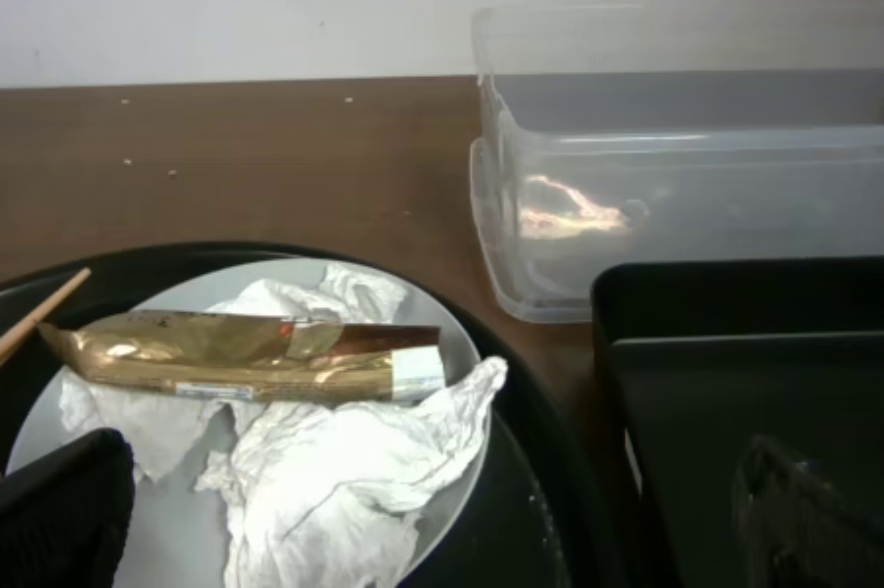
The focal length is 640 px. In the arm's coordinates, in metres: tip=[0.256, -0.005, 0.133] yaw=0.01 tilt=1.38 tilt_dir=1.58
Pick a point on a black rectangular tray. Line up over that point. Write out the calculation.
Black rectangular tray: pixel (881, 359)
Where the gripper would land: below the picture
Error right in the picture ≈ 0.206 m
Error up in the picture ≈ 0.149 m
Picture right, in the arm's axes = (cos(yaw), sin(yaw)) = (cos(0.01), sin(0.01)) = (1.000, 0.010)
Picture up, in the arm's axes = (-sin(yaw), cos(yaw)) = (-0.010, 1.000)
Move = error right × picture right + error up × picture up = 0.206 × (1.000, 0.010) + 0.149 × (-0.010, 1.000) = (0.205, 0.151) m
Goal = tip + move = (0.256, -0.005) + (0.205, 0.151) = (0.461, 0.146) m
Distance to move = √(0.205² + 0.151²) = 0.255 m
Lined up before the move (within 0.02 m)? 0.255 ≥ 0.02, so no
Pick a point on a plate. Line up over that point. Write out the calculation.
Plate: pixel (175, 541)
Where the gripper would land: below the picture
Error right in the picture ≈ -0.096 m
Error up in the picture ≈ 0.065 m
Picture right, in the arm's axes = (cos(yaw), sin(yaw)) = (cos(0.01), sin(0.01)) = (1.000, 0.010)
Picture up, in the arm's axes = (-sin(yaw), cos(yaw)) = (-0.010, 1.000)
Move = error right × picture right + error up × picture up = -0.096 × (1.000, 0.010) + 0.065 × (-0.010, 1.000) = (-0.097, 0.064) m
Goal = tip + move = (0.256, -0.005) + (-0.097, 0.064) = (0.159, 0.059) m
Distance to move = √((-0.097)² + 0.064²) = 0.116 m
Lined up before the move (within 0.02 m)? 0.116 ≥ 0.02, so no
